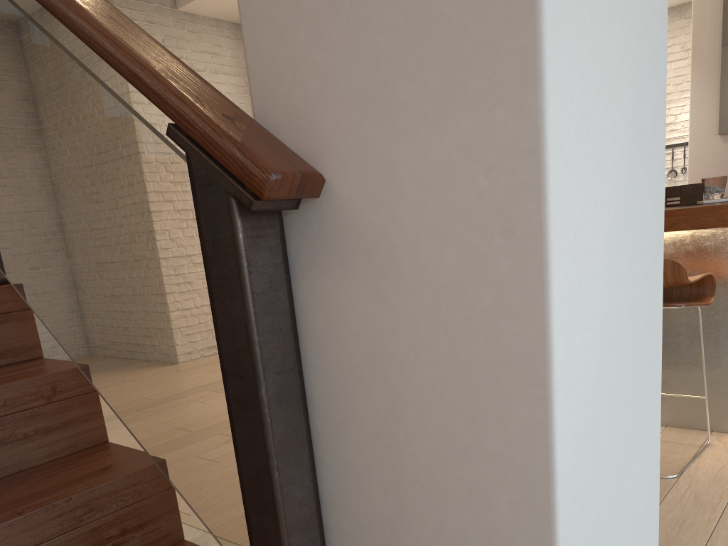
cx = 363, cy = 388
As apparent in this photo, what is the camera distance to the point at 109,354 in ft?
4.06

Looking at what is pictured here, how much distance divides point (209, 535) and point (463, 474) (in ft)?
4.98

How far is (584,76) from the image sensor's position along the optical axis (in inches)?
27.7

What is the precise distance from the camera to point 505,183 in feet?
2.25

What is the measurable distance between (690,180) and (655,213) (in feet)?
12.7

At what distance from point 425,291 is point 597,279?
219 millimetres

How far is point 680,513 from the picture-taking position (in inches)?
76.4

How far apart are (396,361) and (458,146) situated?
285mm

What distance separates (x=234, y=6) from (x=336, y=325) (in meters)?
5.22

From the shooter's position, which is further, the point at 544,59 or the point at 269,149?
the point at 269,149

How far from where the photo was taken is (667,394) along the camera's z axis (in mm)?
2493

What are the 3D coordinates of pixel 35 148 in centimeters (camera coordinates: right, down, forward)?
(-64, -47, 121)

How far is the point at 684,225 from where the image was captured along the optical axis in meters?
2.09

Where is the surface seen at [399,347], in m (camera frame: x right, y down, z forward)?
(0.05, -0.06, 0.84)

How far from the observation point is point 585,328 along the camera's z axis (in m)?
0.77

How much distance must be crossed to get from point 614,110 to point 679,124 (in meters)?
6.91

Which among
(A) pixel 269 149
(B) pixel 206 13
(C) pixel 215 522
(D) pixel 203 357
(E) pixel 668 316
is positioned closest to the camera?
(A) pixel 269 149

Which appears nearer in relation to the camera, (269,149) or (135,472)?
(269,149)

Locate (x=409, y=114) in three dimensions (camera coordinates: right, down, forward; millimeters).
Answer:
(54, -328, 740)

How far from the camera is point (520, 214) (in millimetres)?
684

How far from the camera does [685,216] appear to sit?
6.82 ft

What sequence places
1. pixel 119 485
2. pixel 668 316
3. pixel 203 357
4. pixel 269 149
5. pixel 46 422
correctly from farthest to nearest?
pixel 668 316 → pixel 46 422 → pixel 119 485 → pixel 203 357 → pixel 269 149

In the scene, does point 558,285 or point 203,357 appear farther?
point 203,357
